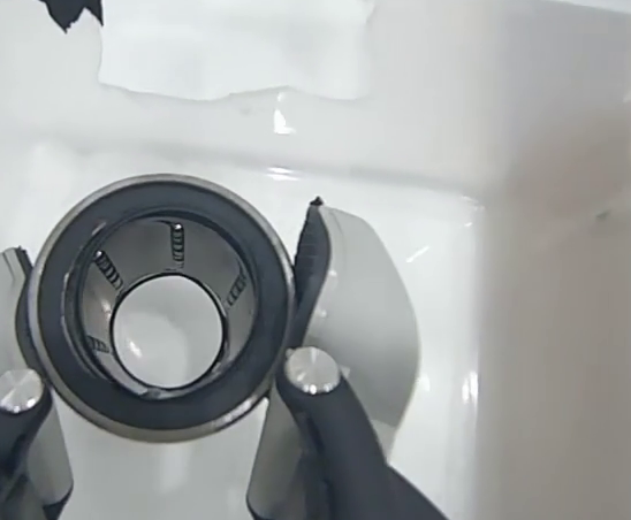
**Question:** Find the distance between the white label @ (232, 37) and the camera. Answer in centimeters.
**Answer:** approx. 16.5 cm

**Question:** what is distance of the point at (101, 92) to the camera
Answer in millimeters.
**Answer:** approx. 167 mm

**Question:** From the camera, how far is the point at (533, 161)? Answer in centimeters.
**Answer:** approx. 19.3 cm

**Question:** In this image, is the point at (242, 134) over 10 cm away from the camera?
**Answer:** yes

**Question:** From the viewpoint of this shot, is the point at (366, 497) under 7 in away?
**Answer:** yes

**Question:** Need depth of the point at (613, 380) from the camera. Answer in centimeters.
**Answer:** approx. 15.2 cm

